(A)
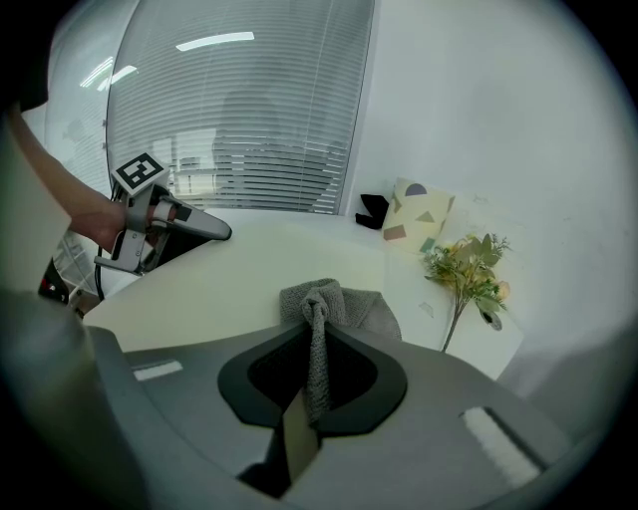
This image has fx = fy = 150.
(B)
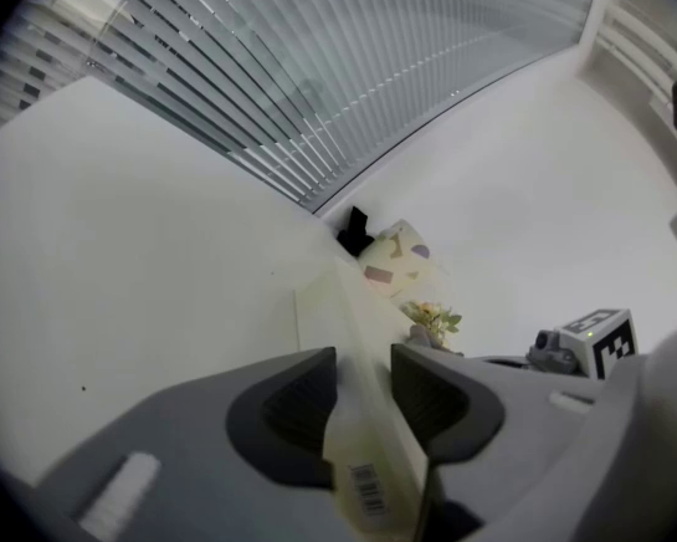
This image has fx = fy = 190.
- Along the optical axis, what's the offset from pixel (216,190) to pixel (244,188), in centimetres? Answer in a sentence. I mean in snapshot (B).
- Compared with pixel (216,190), pixel (244,188) is farther from the lens by 6.4 cm.
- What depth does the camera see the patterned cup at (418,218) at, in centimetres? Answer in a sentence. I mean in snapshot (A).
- From the lens, the patterned cup at (418,218) is about 34.4 cm away.
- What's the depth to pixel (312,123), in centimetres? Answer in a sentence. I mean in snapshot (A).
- Measured from the camera, pixel (312,123) is 42.4 cm away.
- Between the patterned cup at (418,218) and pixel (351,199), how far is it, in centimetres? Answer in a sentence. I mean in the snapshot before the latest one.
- In the real scene, pixel (351,199) and the patterned cup at (418,218) are separated by 26.8 cm, point to point.
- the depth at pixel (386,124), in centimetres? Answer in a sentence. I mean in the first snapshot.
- The estimated depth of pixel (386,124) from the camera is 41.2 cm.
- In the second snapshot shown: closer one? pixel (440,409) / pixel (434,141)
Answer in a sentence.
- Looking at pixel (440,409) and pixel (434,141), what sits nearer the lens is pixel (440,409).
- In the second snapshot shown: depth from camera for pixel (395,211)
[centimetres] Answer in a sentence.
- Pixel (395,211) has a depth from the camera of 67.7 cm.
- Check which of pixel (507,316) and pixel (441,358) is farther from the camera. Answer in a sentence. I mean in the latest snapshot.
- Of the pair pixel (507,316) and pixel (441,358), the one farther out is pixel (507,316).
